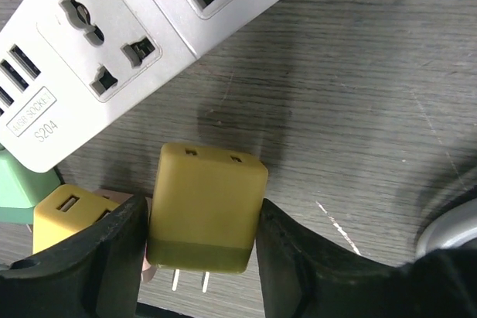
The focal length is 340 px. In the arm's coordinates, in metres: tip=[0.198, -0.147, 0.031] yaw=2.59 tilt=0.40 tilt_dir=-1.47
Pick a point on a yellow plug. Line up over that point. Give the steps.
Yellow plug: at (210, 182)
Going straight down, the gripper lands at: (199, 204)
Error right in the picture ≈ 0.008 m
Error up in the picture ≈ 0.025 m
Picture right, in the arm's axes = (cos(yaw), sin(yaw)) = (cos(2.59), sin(2.59)) = (-0.852, 0.524)
Picture up, in the arm's axes = (-sin(yaw), cos(yaw)) = (-0.524, -0.852)
Move = error right · picture right + error up · picture up = 0.008 · (-0.852, 0.524) + 0.025 · (-0.524, -0.852) = (-0.020, -0.017) m
Goal = tip + move = (0.198, -0.147) + (-0.020, -0.017) = (0.178, -0.164) m
Distance to move = √((-0.020)² + (-0.017)²) = 0.026 m
Already lined up (within 0.02 m)? 0.026 ≥ 0.02, so no
